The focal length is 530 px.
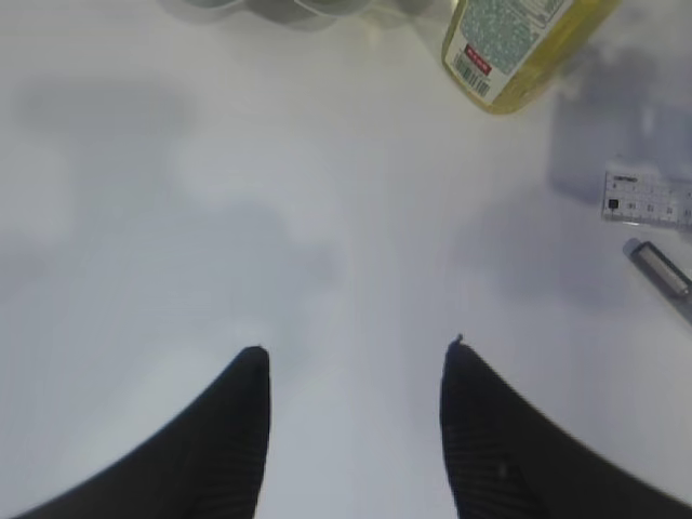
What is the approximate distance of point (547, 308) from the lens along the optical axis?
0.947ft

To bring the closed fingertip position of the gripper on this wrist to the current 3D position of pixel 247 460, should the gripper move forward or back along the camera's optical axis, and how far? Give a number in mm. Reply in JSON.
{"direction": "back", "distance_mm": 24}

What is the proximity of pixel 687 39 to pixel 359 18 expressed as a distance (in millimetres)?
195

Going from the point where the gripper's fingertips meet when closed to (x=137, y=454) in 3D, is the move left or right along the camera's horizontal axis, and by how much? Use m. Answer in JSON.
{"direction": "left", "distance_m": 0.032}

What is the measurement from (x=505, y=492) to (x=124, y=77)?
0.987 feet

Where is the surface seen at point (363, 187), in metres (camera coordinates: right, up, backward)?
(0.010, 0.031, -0.298)

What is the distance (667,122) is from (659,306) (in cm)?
10.6

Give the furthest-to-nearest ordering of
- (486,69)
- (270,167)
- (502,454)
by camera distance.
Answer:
1. (270,167)
2. (486,69)
3. (502,454)

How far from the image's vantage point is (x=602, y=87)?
312mm

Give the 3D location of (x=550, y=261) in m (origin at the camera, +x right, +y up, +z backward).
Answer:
(0.112, -0.010, -0.293)

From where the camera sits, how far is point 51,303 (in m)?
0.283

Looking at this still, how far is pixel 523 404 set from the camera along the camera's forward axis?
92 mm

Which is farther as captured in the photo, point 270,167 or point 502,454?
point 270,167

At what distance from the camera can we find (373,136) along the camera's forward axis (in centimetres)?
30.3

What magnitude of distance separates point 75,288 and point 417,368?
0.612ft

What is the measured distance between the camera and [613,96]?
311 mm

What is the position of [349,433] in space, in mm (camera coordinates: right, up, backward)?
(2, -99, -276)

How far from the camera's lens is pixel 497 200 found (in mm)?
298

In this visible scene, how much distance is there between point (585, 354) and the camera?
0.936 feet

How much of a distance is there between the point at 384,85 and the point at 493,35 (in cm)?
7.6

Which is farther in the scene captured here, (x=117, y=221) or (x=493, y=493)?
(x=117, y=221)

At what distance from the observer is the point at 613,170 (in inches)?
11.92

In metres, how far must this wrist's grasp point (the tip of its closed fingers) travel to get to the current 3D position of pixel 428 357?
0.170

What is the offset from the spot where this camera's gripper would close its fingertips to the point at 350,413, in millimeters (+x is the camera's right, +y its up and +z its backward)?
(0, -57, -157)

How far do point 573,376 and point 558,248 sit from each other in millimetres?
69

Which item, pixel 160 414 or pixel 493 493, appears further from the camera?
pixel 160 414

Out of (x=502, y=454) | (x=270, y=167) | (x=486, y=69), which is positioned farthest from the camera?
(x=270, y=167)
